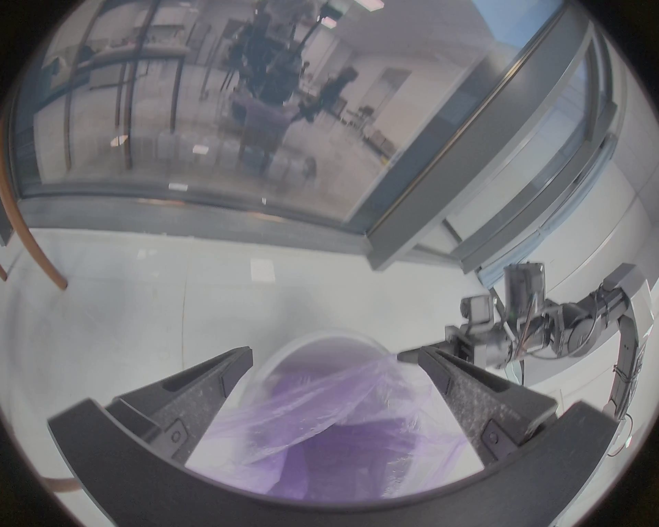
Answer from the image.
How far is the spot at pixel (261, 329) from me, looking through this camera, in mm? 391 mm.
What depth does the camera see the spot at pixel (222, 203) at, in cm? 47 cm.
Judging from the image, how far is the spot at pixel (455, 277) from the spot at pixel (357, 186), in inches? 50 in.
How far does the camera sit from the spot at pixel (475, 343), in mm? 164 mm.
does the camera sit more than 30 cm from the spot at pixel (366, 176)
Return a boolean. True
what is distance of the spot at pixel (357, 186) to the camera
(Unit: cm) 57 cm.
